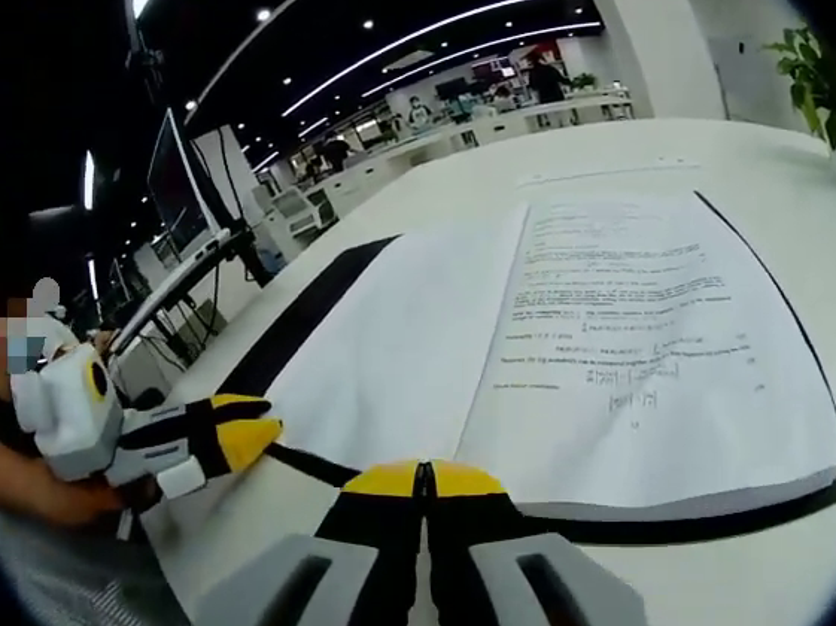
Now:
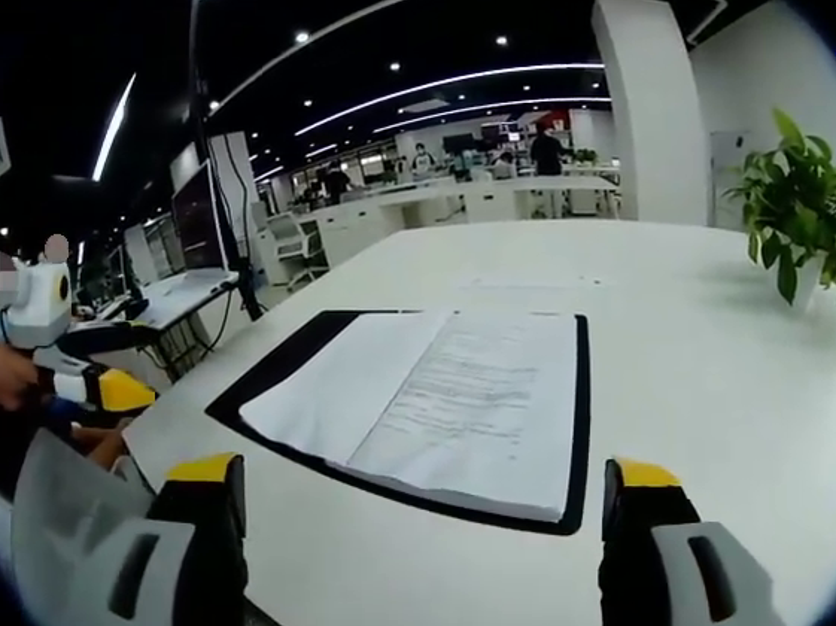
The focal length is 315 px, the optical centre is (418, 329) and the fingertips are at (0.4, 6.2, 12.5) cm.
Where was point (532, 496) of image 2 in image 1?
[821, 456]
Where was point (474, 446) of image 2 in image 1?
[695, 383]
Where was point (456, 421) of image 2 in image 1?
[637, 345]
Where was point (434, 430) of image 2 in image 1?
[606, 371]
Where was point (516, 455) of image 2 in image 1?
[763, 382]
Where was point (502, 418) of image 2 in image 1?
[707, 322]
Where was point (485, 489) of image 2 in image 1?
[762, 467]
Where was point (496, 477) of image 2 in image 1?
[765, 432]
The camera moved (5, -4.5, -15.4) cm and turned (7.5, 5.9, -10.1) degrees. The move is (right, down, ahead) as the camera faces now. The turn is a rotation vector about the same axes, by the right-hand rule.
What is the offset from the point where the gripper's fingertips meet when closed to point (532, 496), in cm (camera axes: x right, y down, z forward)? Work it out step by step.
Match in image 1: (821, 456)
Lens distortion: too large to triangulate
Depth by eye ~ 19.0 cm
Right of the camera ~ 8.1 cm
Down from the camera ~ 11.9 cm
Offset = (right, down, depth) - fingertips = (8.1, 11.9, 19.0) - (0.4, 6.2, 12.5) = (7.7, 5.7, 6.5) cm
If I closed now, would that point be between the fingertips? no
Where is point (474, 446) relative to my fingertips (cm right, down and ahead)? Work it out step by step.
Match in image 1: (695, 383)
Lens distortion: too large to triangulate
Depth by eye ~ 24.7 cm
Right of the camera ~ 4.7 cm
Down from the camera ~ 9.8 cm
Offset = (right, down, depth) - fingertips = (4.7, 9.8, 24.7) - (0.4, 6.2, 12.5) = (4.3, 3.6, 12.2) cm
If I closed now, would that point be between the fingertips? no
